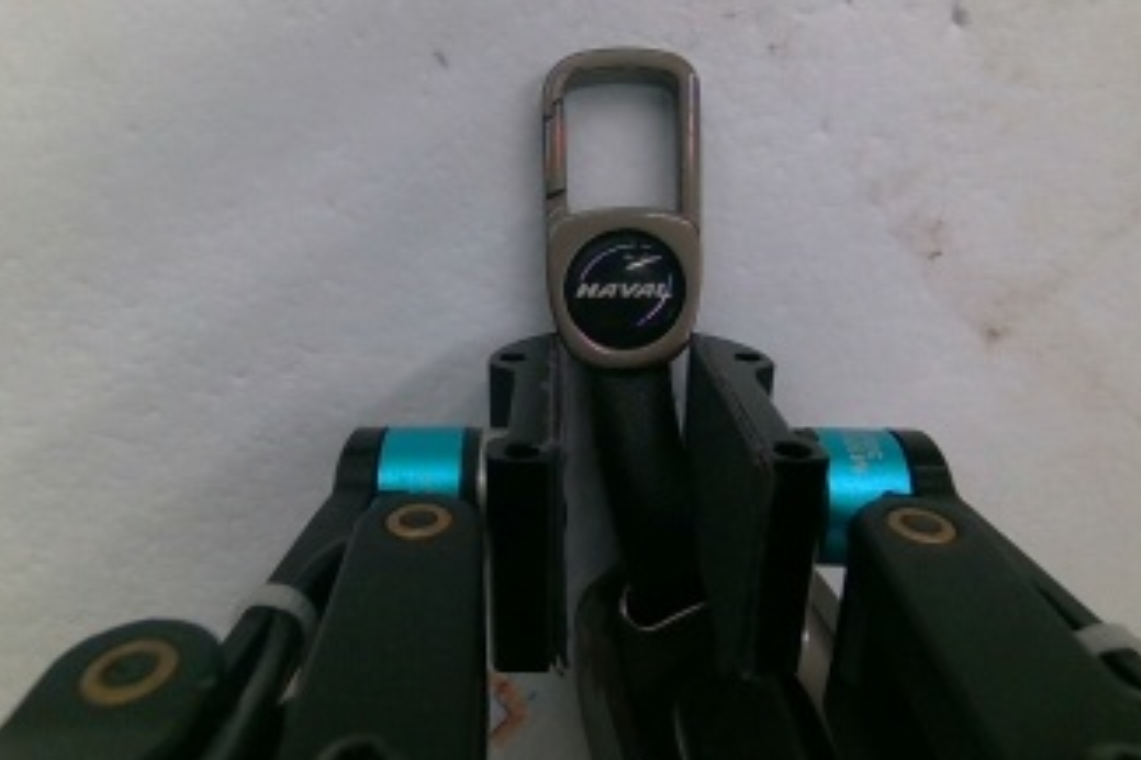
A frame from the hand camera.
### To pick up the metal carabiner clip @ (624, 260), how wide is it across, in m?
0.021 m

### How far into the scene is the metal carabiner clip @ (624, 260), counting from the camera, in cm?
8.8 cm

